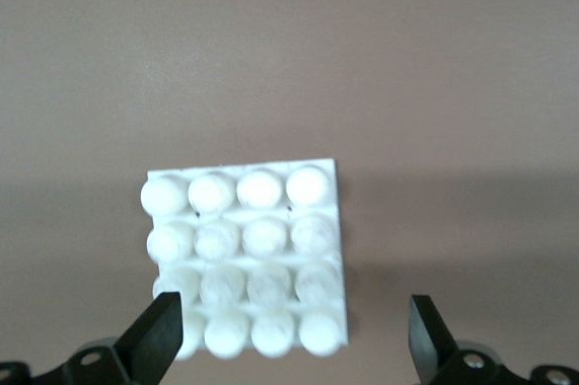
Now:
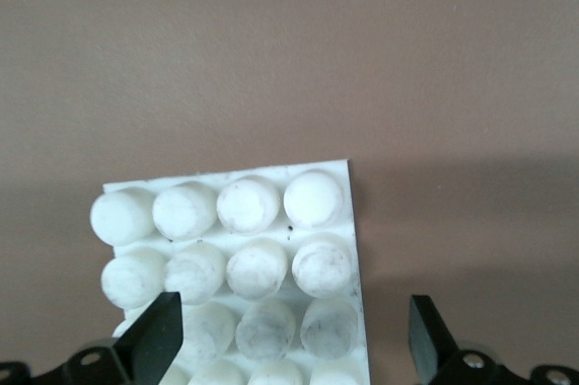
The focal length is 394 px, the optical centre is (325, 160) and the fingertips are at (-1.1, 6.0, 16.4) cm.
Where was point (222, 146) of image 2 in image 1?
[239, 145]
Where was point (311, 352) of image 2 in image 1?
[303, 298]
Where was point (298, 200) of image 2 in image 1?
[297, 186]
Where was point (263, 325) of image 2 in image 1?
[267, 278]
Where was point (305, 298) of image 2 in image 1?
[300, 258]
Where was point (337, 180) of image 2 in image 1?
[326, 174]
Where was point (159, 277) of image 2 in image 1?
[191, 242]
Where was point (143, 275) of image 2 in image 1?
[179, 239]
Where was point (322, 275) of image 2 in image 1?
[313, 242]
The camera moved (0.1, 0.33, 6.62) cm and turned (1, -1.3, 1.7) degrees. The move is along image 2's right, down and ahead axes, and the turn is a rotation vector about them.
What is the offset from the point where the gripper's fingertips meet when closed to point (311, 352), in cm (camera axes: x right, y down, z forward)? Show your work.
Match in image 1: (303, 298)
Lens distortion: small
Corrected for the turn = (303, 298) rotated by (-1, 1.3, -1.7) degrees = (316, 306)
Parallax in y = 306 - 352 = -46 px
Pixels from centre = 306 - 160 = 146 px
Depth = (focal length × move down - pixels from centre × move ahead) / parallax = (394 × 0.33 - 146 × 6.62) / (-46) = (130.02 - 966.52) / (-46) = -836.5 / (-46) = 18.2 cm
Right of the camera = (x - centre x) × depth / focal length = (311 - 325) × 18.2 / 394 = -0.6 cm
Down from the camera = (y - centre y) × depth / focal length = (352 - 160) × 18.2 / 394 = 8.9 cm
From the fingertips = (right, down, depth) - fingertips = (-0.6, 8.9, 18.2) - (-1.1, 6.0, 16.4) = (0.5, 2.9, 1.8) cm
Is that point where the fingertips would close? no
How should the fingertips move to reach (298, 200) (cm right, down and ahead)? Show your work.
Match in image 1: (297, 186)
Lens distortion: small
Corrected for the turn = (297, 186) rotated by (-1, 1.3, -1.7) degrees = (307, 194)
Parallax in x = 307 - 298 = 9 px, too small to triangulate
Depth ≈ 17.8 cm
Right of the camera = (x - centre x) × depth / focal length = (298 - 325) × 17.8 / 394 = -1.2 cm
Down from the camera = (y - centre y) × depth / focal length = (200 - 160) × 17.8 / 394 = 1.8 cm
From the fingertips = (right, down, depth) - fingertips = (-1.2, 1.8, 17.8) - (-1.1, 6.0, 16.4) = (-0.1, -4.2, 1.4) cm
Is that point where the fingertips would close? no
